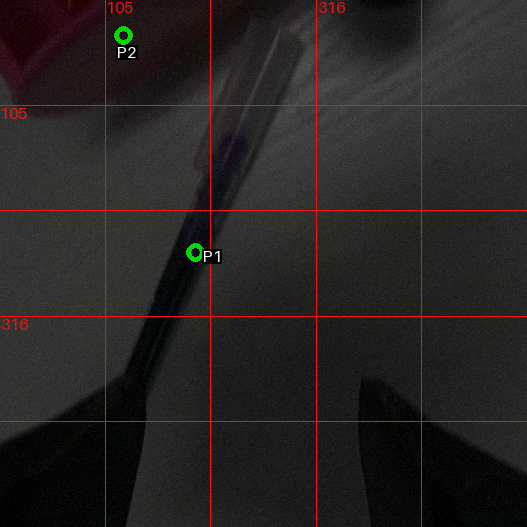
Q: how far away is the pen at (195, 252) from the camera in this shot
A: ~0.179 metres
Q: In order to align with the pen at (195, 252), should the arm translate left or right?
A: left
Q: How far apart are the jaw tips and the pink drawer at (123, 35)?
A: ~0.087 metres
